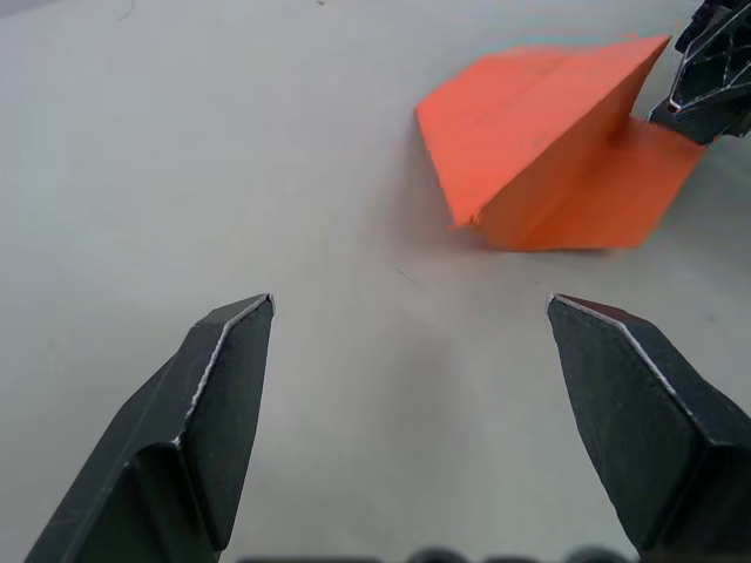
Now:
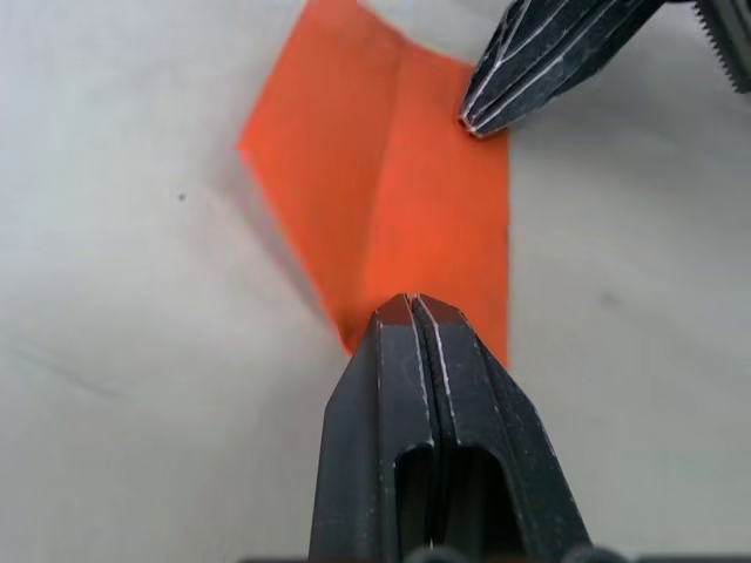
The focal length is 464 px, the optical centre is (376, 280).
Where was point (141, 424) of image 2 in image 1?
[413, 312]
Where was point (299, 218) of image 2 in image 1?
[519, 215]
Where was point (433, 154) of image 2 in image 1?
[603, 196]
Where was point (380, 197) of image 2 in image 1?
[570, 215]
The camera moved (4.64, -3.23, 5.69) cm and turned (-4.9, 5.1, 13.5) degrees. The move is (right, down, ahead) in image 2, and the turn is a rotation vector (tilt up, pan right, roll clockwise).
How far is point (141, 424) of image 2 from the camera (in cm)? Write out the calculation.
In image 1: (413, 312)
Lens distortion: small
Corrected for the turn = (413, 312) rotated by (4.9, -5.1, -13.5) degrees = (374, 268)
Disparity in x = 374 − 141 = 233 px
Pixels from centre = 374 − 376 = -2 px
Depth = (focal length × move right − pixels from centre × move ahead) / disparity = (464 × 4.64 − (-2) × 5.69) / 233 = (2152.96 − (-11.38)) / 233 = 2164.34 / 233 = 9.3 cm
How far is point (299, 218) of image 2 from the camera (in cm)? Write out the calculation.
In image 1: (519, 215)
Lens distortion: small
Corrected for the turn = (519, 215) rotated by (4.9, -5.1, -13.5) degrees = (454, 149)
Disparity in x = 454 − 299 = 155 px
Pixels from centre = 454 − 376 = 78 px
Depth = (focal length × move right − pixels from centre × move ahead) / disparity = (464 × 4.64 − 78 × 5.69) / 155 = (2152.96 − 443.82) / 155 = 1709.14 / 155 = 11.0 cm
